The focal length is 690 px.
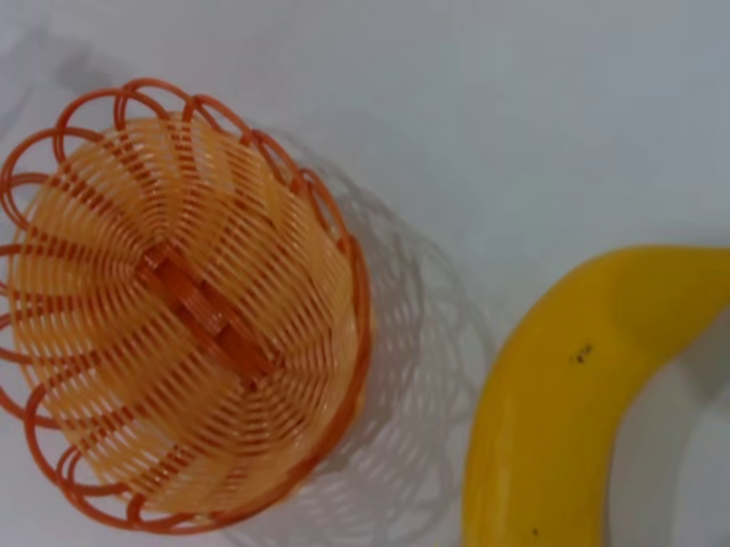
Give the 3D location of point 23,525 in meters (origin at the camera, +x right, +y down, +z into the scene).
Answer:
(-0.132, 0.095, 0.263)

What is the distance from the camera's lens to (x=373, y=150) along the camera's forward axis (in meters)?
0.274

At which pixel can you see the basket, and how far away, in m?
(184, 309), 0.266 m

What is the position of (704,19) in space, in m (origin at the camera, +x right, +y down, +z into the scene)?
(0.117, -0.090, 0.246)

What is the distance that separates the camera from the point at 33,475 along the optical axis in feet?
0.888

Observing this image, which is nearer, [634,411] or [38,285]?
[634,411]

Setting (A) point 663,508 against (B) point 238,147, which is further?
(B) point 238,147

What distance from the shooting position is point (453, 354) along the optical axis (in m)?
0.230

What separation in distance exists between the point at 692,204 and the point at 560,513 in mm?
108

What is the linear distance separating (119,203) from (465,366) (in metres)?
0.159

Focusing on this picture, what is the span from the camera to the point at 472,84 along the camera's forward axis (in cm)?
27.0

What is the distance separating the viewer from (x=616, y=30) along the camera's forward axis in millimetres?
257

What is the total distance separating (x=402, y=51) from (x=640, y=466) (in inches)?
7.28

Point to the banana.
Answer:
(570, 399)

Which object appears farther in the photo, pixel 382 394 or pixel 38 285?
pixel 38 285

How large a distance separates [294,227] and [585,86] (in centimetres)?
11.7

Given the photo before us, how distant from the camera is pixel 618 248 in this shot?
0.203m

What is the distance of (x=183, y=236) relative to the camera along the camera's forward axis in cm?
27.8

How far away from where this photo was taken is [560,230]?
23.4cm
